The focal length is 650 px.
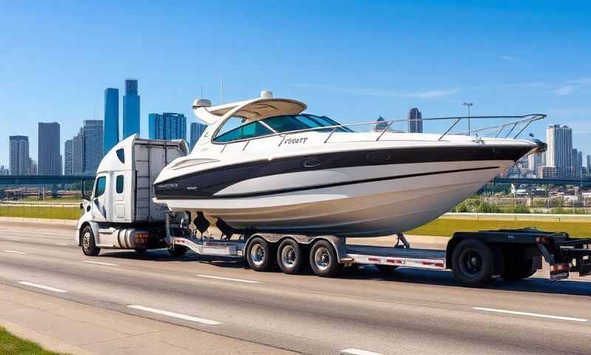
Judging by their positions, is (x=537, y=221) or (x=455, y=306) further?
(x=537, y=221)

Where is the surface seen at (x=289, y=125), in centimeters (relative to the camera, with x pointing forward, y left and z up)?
(1507, 14, 120)

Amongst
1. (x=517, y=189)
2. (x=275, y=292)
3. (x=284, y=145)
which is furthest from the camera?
(x=517, y=189)

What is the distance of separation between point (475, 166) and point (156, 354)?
743 centimetres

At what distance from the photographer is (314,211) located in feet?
46.8

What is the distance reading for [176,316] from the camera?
990 centimetres

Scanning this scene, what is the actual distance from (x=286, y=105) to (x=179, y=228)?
4.94m

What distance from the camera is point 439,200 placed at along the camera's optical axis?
13094 mm

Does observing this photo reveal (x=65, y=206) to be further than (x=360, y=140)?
Yes

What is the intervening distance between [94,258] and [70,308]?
9438 mm

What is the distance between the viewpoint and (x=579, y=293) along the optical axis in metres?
11.7

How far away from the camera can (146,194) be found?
1950cm

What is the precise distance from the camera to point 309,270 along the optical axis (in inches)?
595

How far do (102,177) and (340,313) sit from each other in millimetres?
12318

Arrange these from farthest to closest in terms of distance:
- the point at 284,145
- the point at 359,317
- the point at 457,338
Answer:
the point at 284,145, the point at 359,317, the point at 457,338

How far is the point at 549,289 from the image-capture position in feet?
39.9

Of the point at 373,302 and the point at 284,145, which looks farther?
the point at 284,145

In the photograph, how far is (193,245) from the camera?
17.3m

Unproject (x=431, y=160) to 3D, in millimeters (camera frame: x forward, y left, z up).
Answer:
(12578, -2606, 334)

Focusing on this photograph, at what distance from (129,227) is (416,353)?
13834 mm

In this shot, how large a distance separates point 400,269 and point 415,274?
1083mm

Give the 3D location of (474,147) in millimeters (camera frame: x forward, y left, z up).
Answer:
(12234, -3350, 559)

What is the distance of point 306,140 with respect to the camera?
14.3 meters
